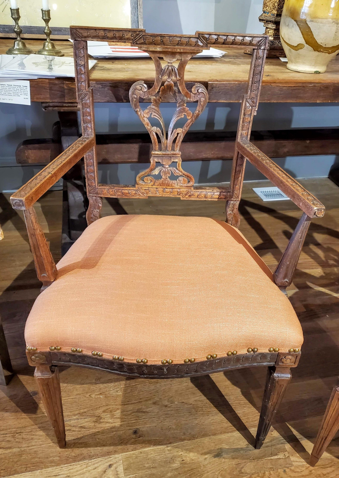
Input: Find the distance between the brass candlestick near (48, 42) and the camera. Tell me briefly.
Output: 1.73 m.
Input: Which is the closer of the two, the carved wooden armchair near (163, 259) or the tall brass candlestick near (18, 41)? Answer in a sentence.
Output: The carved wooden armchair is closer.
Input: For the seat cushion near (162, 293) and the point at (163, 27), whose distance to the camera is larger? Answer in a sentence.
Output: It's the point at (163, 27).
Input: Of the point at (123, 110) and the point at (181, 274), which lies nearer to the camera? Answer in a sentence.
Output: Pretty sure it's the point at (181, 274).
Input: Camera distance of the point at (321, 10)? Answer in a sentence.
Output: The camera is 1.55 m from the point at (321, 10).
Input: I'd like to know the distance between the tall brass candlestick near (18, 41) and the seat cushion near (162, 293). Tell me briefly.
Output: About 1.01 m, straight-line.
